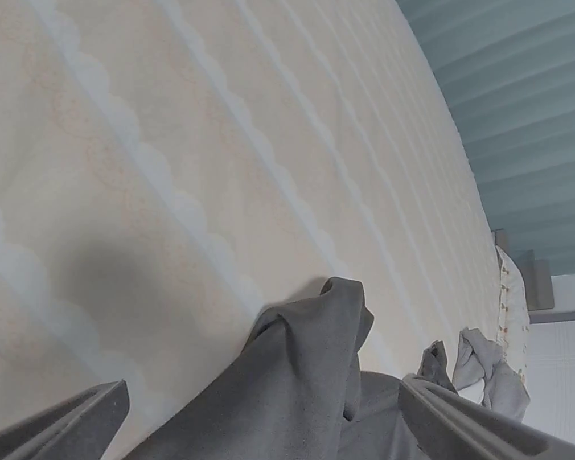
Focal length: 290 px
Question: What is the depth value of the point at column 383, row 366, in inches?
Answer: 10.3 in

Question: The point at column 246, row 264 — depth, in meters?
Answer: 0.164 m

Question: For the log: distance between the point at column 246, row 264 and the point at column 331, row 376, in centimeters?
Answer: 8.2 cm

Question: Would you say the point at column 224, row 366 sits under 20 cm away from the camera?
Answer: yep

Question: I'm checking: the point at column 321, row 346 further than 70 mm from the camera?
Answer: yep

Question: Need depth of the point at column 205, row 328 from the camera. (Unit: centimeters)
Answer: 13.7 cm

